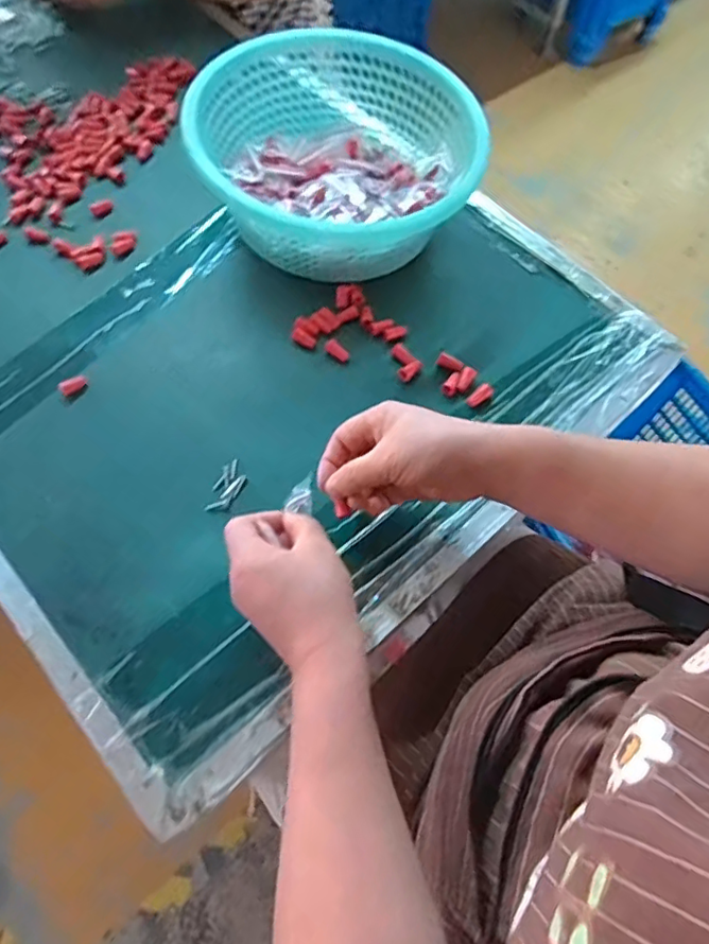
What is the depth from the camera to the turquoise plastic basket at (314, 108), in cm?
59.8
